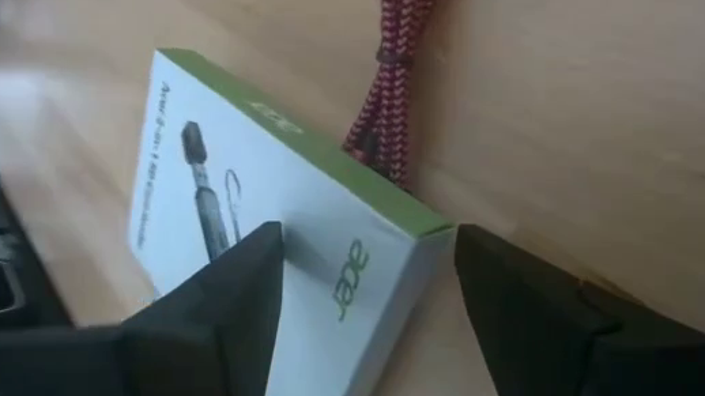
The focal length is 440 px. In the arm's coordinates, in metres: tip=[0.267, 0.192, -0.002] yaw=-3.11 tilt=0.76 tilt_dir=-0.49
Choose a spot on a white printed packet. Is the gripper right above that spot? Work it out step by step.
White printed packet: pixel (208, 221)
Spot straight below the gripper: (391, 245)
Error right in the picture ~ -0.049 m
Error up in the picture ~ 0.004 m
Picture right, in the arm's axes = (cos(yaw), sin(yaw)) = (cos(-3.11), sin(-3.11)) = (-1.000, -0.032)
Picture up, in the arm's axes = (-sin(yaw), cos(yaw)) = (0.032, -1.000)
Move = error right * picture right + error up * picture up = -0.049 * (-1.000, -0.032) + 0.004 * (0.032, -1.000) = (0.049, -0.002) m
Goal = tip + move = (0.267, 0.192) + (0.049, -0.002) = (0.316, 0.190) m
Distance to move = sqrt(0.049**2 + (-0.002)**2) = 0.049 m
Lined up (within 0.02 m)? 0.049 >= 0.02, so no
